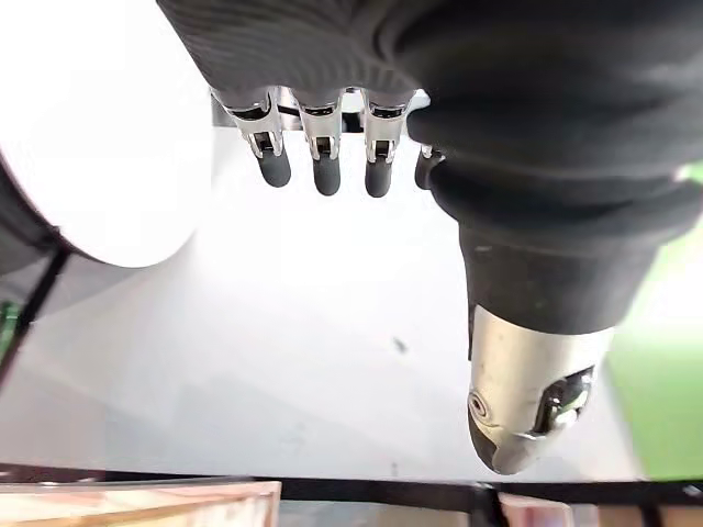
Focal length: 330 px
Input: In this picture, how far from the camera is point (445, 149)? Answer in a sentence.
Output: I'd estimate 7.0 cm.
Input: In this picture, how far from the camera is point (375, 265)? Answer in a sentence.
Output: I'd estimate 80.6 cm.
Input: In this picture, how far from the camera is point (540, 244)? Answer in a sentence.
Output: I'd estimate 6.7 cm.
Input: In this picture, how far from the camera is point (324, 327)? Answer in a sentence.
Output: I'd estimate 72.3 cm.
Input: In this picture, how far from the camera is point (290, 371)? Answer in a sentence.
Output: I'd estimate 66.6 cm.
